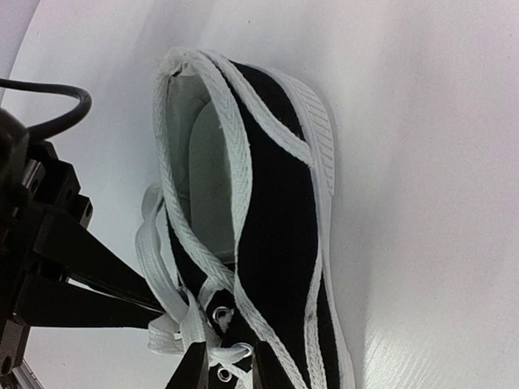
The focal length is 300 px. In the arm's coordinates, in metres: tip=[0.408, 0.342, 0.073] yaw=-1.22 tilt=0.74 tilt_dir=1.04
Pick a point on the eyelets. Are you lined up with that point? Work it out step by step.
Eyelets: pixel (221, 316)
Going straight down, the gripper lands at: (247, 342)
Error right in the picture ≈ -0.014 m
Error up in the picture ≈ 0.007 m
Picture right, in the arm's axes = (cos(yaw), sin(yaw)) = (cos(-1.22), sin(-1.22)) = (0.344, -0.939)
Picture up, in the arm's axes = (-sin(yaw), cos(yaw)) = (0.939, 0.344)
Move = error right · picture right + error up · picture up = -0.014 · (0.344, -0.939) + 0.007 · (0.939, 0.344) = (0.002, 0.016) m
New position = tip + move = (0.408, 0.342) + (0.002, 0.016) = (0.410, 0.358) m
Distance to move = √(0.002² + 0.016²) = 0.016 m
Lined up (within 0.02 m)? 0.016 < 0.02, so yes
